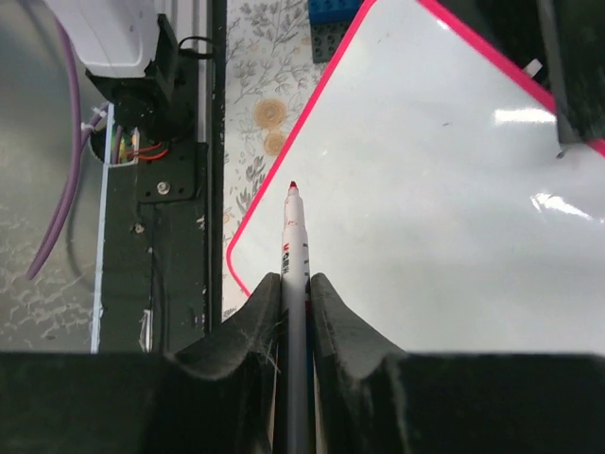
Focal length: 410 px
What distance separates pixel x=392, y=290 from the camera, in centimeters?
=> About 30.3cm
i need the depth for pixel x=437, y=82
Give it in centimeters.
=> About 22.4cm
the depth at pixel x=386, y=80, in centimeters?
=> About 23.6cm
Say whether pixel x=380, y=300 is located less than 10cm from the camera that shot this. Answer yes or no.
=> No
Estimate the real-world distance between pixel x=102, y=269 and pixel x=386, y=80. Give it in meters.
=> About 0.379m
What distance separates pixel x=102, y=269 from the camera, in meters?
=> About 0.460m
